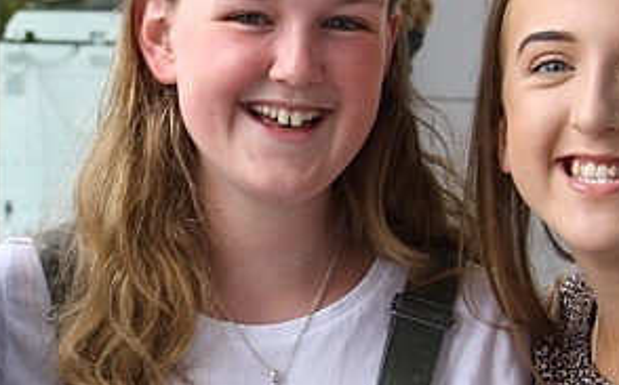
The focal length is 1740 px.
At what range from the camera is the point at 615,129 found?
2.11 metres

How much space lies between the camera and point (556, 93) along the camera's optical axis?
2.17 m

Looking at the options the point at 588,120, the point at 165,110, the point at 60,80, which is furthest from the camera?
the point at 60,80

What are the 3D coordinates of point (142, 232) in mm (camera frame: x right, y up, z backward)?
(-234, -56, -2416)

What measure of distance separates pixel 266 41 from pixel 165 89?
29 centimetres

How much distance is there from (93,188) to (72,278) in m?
0.17

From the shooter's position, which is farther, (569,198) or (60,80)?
(60,80)

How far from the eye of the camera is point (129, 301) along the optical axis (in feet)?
7.61

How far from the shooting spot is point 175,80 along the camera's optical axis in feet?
7.99

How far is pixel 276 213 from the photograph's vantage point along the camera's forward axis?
2395 millimetres

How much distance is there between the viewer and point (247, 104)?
229 centimetres

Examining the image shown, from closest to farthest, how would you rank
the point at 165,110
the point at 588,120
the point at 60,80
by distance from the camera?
the point at 588,120 → the point at 165,110 → the point at 60,80

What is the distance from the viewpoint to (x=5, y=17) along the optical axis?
944 cm

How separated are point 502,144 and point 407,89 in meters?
0.26

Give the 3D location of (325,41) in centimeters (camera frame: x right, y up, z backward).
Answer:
(2, 20, -229)

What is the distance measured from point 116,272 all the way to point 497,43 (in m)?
0.60

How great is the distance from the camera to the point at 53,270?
241cm

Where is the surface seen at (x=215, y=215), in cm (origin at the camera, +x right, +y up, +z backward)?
(-13, -3, -244)

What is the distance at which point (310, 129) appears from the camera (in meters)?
2.29

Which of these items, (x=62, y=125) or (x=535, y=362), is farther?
(x=62, y=125)

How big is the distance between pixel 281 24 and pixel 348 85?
121 mm

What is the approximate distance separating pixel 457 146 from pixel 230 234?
50 centimetres
